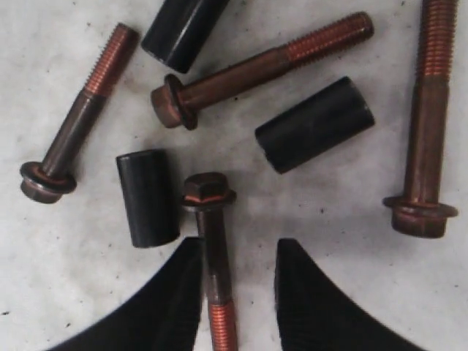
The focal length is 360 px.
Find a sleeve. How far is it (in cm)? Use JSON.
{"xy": [148, 198], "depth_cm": 12.6}
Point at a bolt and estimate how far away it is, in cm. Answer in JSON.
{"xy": [210, 241], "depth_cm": 12.8}
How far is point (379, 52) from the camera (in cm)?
11.4
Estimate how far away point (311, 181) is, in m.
0.13
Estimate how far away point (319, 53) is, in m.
0.11
